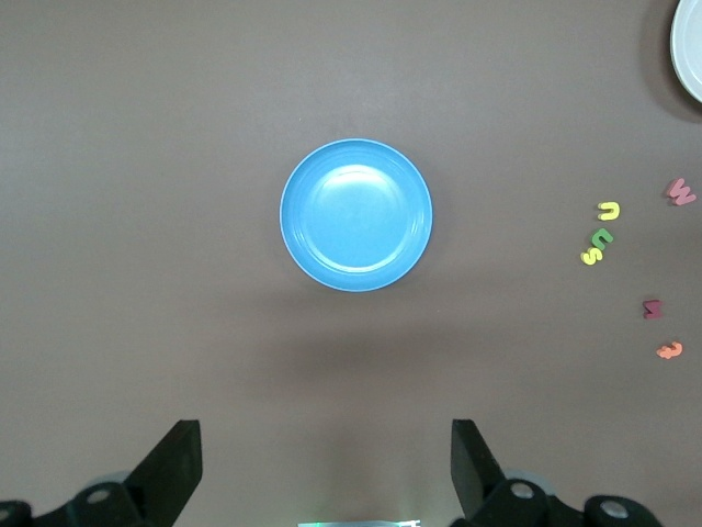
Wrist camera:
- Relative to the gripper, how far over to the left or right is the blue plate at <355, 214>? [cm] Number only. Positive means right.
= +1.2
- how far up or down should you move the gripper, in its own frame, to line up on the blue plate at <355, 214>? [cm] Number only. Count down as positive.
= -9.8
